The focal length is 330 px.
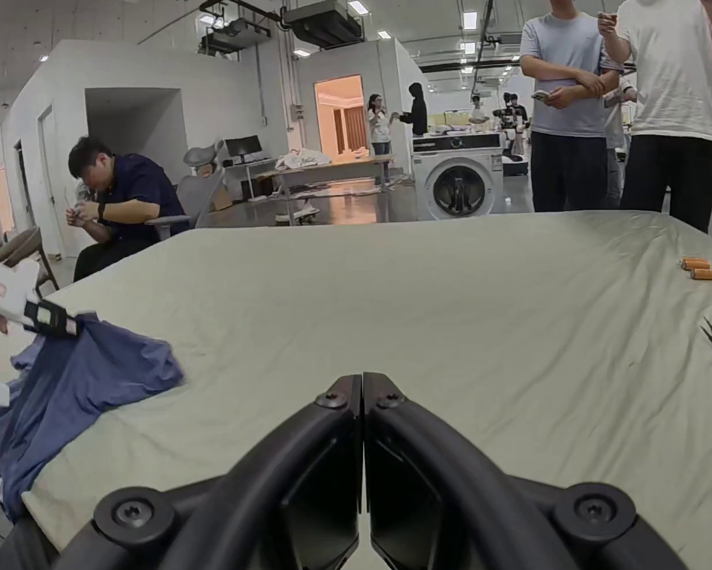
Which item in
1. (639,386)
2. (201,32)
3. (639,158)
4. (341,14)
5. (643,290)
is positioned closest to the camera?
(639,386)

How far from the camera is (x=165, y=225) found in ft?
4.596

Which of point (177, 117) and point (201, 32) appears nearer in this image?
point (177, 117)

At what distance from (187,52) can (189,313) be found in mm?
6355

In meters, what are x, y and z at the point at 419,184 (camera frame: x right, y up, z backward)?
(0.429, 0.663, -2.089)

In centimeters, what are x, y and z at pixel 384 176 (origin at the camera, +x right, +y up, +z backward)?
(20.1, 76.9, -224.6)

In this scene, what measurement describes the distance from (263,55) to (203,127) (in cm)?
229.3

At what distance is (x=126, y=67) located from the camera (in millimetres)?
3543

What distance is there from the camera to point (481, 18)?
5919 mm

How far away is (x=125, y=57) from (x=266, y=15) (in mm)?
2667

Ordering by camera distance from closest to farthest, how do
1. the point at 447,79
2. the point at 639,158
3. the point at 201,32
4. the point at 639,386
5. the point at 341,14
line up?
the point at 639,386 → the point at 639,158 → the point at 341,14 → the point at 201,32 → the point at 447,79

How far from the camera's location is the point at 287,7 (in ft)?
16.677

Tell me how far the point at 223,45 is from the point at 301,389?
23.945 ft

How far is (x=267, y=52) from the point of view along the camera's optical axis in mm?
5726

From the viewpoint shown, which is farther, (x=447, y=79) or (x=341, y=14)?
(x=447, y=79)

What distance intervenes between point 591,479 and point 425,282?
1.570 ft

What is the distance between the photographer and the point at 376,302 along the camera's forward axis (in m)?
0.608

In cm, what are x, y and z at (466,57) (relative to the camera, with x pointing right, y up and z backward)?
(294.2, 594.2, -690.1)

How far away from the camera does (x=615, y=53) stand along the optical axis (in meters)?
0.807

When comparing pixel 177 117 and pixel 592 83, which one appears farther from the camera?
pixel 177 117

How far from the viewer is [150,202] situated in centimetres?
132.1

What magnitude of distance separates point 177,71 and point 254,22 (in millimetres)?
2035

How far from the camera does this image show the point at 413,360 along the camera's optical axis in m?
0.441
